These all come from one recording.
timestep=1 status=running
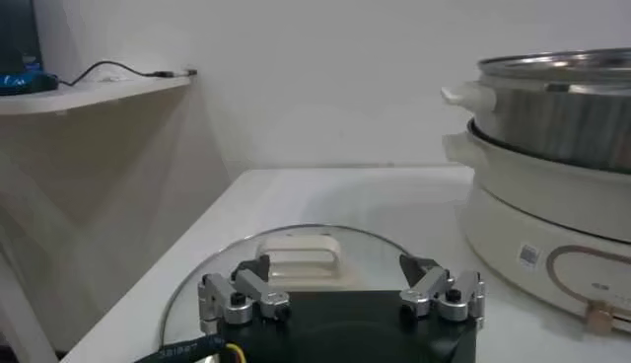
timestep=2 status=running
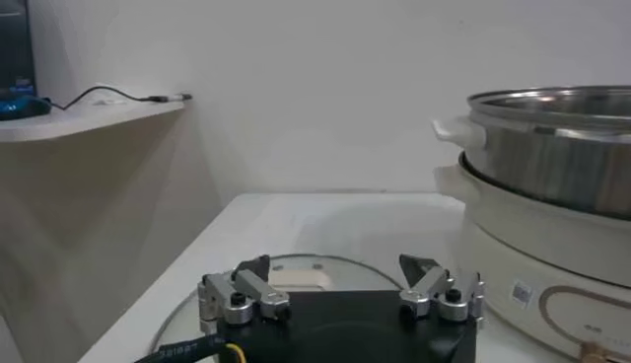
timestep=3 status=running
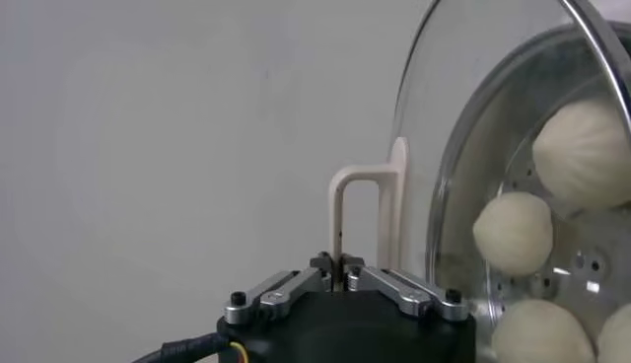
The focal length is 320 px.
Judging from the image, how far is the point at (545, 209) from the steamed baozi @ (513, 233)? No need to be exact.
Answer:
3 centimeters.
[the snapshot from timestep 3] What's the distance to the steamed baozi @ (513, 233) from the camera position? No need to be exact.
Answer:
28 centimeters.
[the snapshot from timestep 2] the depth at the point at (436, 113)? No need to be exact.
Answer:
62 centimeters.
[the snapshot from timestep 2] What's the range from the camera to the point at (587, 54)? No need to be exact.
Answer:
56 centimeters.
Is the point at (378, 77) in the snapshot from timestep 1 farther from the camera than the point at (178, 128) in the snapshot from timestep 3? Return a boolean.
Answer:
True
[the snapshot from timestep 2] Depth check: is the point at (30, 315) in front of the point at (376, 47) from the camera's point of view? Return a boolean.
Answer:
False
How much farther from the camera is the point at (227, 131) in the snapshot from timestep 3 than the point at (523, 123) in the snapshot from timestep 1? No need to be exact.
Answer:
25 centimeters.
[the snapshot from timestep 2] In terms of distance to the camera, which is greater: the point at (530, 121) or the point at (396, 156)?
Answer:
The point at (396, 156).
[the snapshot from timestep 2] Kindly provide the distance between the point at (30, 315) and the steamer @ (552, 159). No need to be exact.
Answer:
129 centimeters.
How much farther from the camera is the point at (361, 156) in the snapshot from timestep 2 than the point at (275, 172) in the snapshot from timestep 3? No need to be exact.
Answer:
14 centimeters.
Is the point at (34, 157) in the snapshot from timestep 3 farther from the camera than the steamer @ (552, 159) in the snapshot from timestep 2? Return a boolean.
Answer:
True
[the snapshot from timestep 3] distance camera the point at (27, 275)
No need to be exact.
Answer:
56 centimeters.
